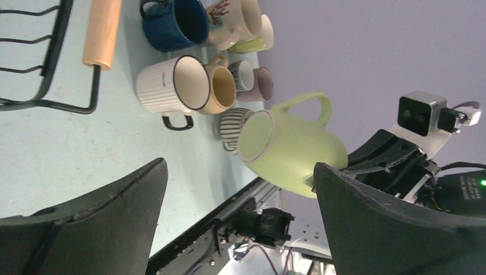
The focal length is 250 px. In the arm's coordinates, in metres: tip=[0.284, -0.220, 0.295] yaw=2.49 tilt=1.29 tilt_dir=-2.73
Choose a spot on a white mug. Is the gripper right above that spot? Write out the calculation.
White mug: at (233, 14)
Going straight down, the gripper lands at: (41, 168)
Offset right in the picture ≈ 0.237 m
Offset up in the picture ≈ 0.289 m
Picture right, in the arm's axes = (cos(yaw), sin(yaw)) = (cos(2.49), sin(2.49)) = (-0.795, 0.606)
Picture up, in the arm's axes = (-sin(yaw), cos(yaw)) = (-0.606, -0.795)
Move = offset right × picture right + offset up × picture up = 0.237 × (-0.795, 0.606) + 0.289 × (-0.606, -0.795) = (-0.364, -0.086) m
Goal = tip + move = (0.284, -0.220) + (-0.364, -0.086) = (-0.080, -0.306) m
Distance to move = √((-0.364)² + (-0.086)²) = 0.374 m
Lined up (within 0.02 m)? 0.374 ≥ 0.02, so no
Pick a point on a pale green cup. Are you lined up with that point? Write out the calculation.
Pale green cup: at (286, 142)
Going straight down, the gripper lands at: (41, 168)
Offset right in the picture ≈ 0.088 m
Offset up in the picture ≈ 0.022 m
Picture right, in the arm's axes = (cos(yaw), sin(yaw)) = (cos(2.49), sin(2.49)) = (-0.795, 0.606)
Picture up, in the arm's axes = (-sin(yaw), cos(yaw)) = (-0.606, -0.795)
Move = offset right × picture right + offset up × picture up = 0.088 × (-0.795, 0.606) + 0.022 × (-0.606, -0.795) = (-0.083, 0.036) m
Goal = tip + move = (0.284, -0.220) + (-0.083, 0.036) = (0.201, -0.184) m
Distance to move = √((-0.083)² + 0.036²) = 0.090 m
Lined up (within 0.02 m)? 0.090 ≥ 0.02, so no
